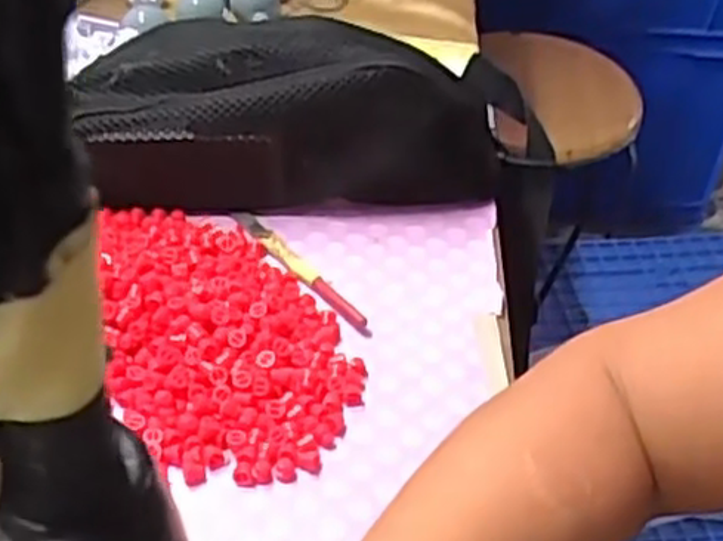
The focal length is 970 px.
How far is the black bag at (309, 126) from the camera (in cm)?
57.5
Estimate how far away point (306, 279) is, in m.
0.540
